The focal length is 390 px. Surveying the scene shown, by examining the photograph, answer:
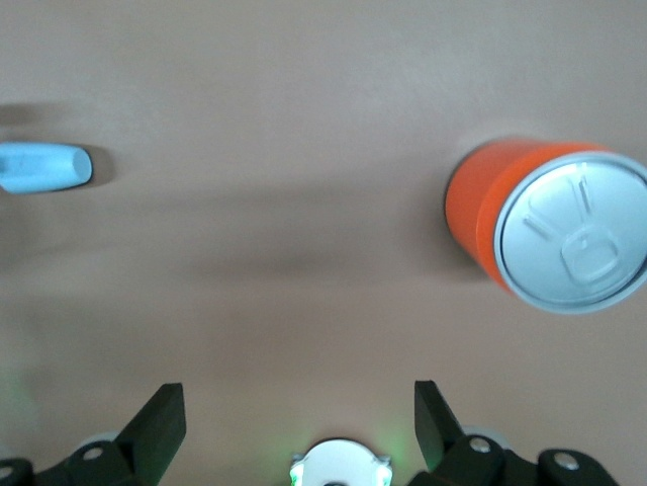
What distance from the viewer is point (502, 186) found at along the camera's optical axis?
1.315 ft

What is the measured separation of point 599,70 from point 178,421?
635 millimetres

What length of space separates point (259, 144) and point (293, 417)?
0.497 meters

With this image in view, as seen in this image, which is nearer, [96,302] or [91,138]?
[91,138]

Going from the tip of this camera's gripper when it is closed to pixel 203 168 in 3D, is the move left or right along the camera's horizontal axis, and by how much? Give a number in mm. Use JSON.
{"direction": "left", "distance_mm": 179}

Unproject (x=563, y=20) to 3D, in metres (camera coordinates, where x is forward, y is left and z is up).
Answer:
(0.504, -0.309, 0.291)

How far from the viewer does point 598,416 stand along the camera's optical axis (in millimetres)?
666

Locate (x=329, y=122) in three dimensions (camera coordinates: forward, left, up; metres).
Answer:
(0.569, -0.004, 0.178)

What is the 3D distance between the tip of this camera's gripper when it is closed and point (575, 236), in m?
0.348

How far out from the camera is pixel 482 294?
625 millimetres

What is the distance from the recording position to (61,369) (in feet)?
2.458

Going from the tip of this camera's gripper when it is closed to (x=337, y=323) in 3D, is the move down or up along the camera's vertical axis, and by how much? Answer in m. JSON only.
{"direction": "down", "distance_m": 0.074}

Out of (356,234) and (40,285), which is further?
(40,285)

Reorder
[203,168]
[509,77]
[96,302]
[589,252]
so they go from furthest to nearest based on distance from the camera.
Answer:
[96,302] → [203,168] → [509,77] → [589,252]

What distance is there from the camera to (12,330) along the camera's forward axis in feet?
2.403

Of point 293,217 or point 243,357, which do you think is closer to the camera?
point 293,217

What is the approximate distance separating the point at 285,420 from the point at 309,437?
5.8 centimetres

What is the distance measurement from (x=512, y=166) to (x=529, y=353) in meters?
0.383

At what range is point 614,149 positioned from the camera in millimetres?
545

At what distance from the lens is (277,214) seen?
2.027ft

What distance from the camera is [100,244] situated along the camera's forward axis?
66.2 centimetres

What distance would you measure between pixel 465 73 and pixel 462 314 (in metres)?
0.365

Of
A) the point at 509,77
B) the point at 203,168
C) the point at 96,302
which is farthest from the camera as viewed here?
the point at 96,302

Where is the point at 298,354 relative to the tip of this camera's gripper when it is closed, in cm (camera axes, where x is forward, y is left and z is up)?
(52.6, 3.7, -13.4)

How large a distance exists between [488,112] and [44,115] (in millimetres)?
672

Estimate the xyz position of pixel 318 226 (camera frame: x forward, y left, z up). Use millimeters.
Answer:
(617, 11, 29)

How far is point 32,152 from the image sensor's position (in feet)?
1.857
